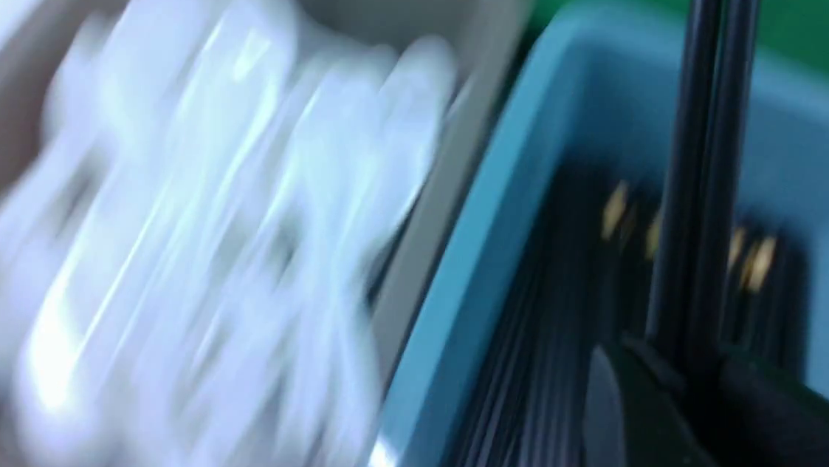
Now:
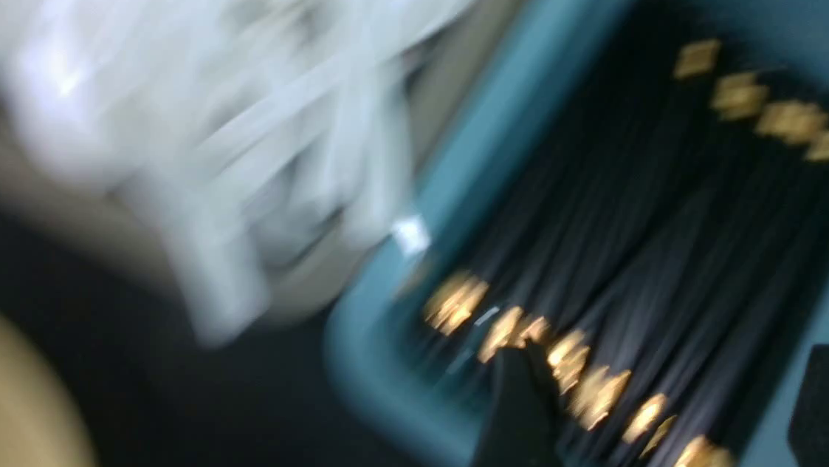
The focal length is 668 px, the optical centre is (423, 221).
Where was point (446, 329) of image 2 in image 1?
out of view
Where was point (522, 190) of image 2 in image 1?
[496, 385]
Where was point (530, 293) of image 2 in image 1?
out of view
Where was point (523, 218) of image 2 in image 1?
[505, 411]
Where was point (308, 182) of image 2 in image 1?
[293, 418]
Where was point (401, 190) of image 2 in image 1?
[379, 403]
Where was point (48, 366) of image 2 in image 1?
out of view
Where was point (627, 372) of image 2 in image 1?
out of view
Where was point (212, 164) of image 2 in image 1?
[201, 422]
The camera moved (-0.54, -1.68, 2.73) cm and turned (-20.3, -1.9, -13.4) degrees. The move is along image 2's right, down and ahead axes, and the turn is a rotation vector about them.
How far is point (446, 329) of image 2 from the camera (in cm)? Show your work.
Same point in image 1: out of view, so can't triangulate
Estimated depth ~ 32.0 cm
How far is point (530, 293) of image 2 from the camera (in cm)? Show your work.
Same point in image 1: out of view, so can't triangulate
Estimated depth ~ 32.6 cm
